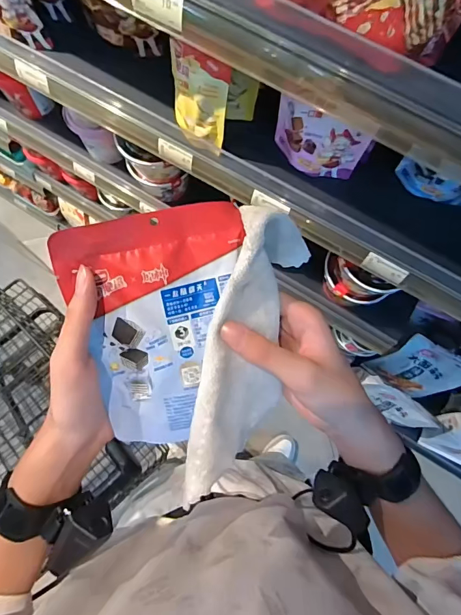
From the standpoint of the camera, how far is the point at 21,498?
306 mm

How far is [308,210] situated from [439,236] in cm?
22.7

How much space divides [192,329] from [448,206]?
53.5 centimetres

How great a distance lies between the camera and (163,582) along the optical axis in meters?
0.32

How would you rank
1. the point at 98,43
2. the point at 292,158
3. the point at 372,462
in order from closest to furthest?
1. the point at 372,462
2. the point at 292,158
3. the point at 98,43

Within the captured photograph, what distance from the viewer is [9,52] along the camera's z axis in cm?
68.1

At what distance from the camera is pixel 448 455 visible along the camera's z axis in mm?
1329

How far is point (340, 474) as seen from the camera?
35.3cm

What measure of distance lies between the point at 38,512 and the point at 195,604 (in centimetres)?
13.8

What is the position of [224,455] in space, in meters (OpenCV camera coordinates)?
(-0.004, 0.109, 0.297)

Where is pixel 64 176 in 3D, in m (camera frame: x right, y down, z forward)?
(-0.487, -0.385, 1.179)

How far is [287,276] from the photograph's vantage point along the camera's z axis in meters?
0.95

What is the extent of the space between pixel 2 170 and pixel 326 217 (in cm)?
135.5

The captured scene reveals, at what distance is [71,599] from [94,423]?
0.15 metres

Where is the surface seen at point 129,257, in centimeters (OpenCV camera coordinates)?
(-7.1, -3.6, 28.3)

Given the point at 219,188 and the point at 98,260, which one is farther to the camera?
the point at 219,188

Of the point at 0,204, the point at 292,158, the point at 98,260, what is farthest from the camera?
the point at 0,204

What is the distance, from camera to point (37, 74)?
69.1 cm

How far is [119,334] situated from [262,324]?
0.11m

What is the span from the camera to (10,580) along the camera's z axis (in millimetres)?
336

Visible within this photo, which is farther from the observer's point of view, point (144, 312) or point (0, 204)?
point (0, 204)

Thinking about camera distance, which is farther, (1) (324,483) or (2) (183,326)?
(1) (324,483)

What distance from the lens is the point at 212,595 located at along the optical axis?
0.983 ft
